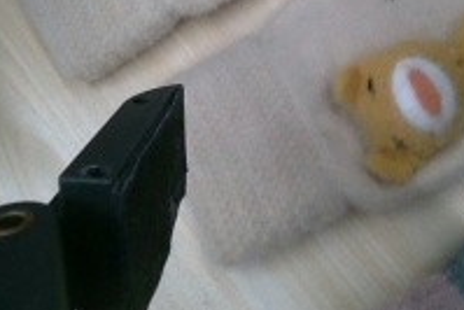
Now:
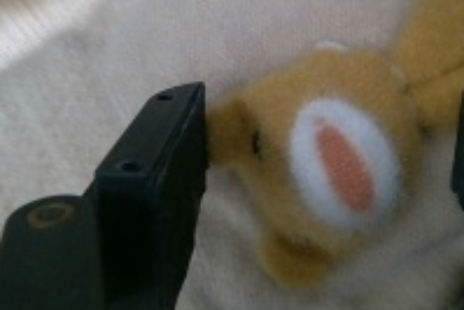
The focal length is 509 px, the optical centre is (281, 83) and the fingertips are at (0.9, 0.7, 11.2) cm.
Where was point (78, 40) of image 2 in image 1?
[256, 39]
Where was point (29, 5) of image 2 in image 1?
[218, 26]
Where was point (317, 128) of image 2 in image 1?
[408, 70]
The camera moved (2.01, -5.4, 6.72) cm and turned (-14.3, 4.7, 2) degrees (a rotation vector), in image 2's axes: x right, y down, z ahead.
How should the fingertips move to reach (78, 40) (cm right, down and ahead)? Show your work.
Same point in image 1: (256, 39)
Lens distortion: small
With the camera's turn undone = (256, 39) rotated by (14.3, -4.7, -2) degrees = (207, -94)
Shift in y = -94 − 40 = -134 px
Pixels from centre = -94 − 83 = -177 px
Depth = (focal length × move down − pixels from centre × move ahead) / shift = (509 × (-5.4) − (-177) × 6.72) / (-134) = (-2748.6 − (-1189.44)) / (-134) = -1559.16 / (-134) = 11.6 cm
Right of the camera = (x − centre x) × depth / focal length = (78 − 281) × 11.6 / 509 = -4.6 cm
Down from the camera = (y − centre y) × depth / focal length = (40 − 83) × 11.6 / 509 = -1.0 cm
From the fingertips = (right, down, depth) − fingertips = (-4.6, -1.0, 11.6) − (0.9, 0.7, 11.2) = (-5.5, -1.7, 0.4) cm
Between the fingers? no
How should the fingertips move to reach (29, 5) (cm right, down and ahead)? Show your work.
Same point in image 1: (218, 26)
Lens distortion: small
With the camera's turn undone = (218, 26) rotated by (14.3, -4.7, -2) degrees = (165, -108)
Shift in x = 165 − 29 = 136 px
Pixels from centre = 165 − 281 = -116 px
Depth = (focal length × move right − pixels from centre × move ahead) / shift = (509 × 2.01 − (-116) × 6.72) / 136 = (1023.09 − (-779.52)) / 136 = 1802.61 / 136 = 13.3 cm
Right of the camera = (x − centre x) × depth / focal length = (29 − 281) × 13.3 / 509 = -6.6 cm
Down from the camera = (y − centre y) × depth / focal length = (5 − 83) × 13.3 / 509 = -2.0 cm
From the fingertips = (right, down, depth) − fingertips = (-6.6, -2.0, 13.3) − (0.9, 0.7, 11.2) = (-7.5, -2.7, 2.1) cm
Between the fingers? no
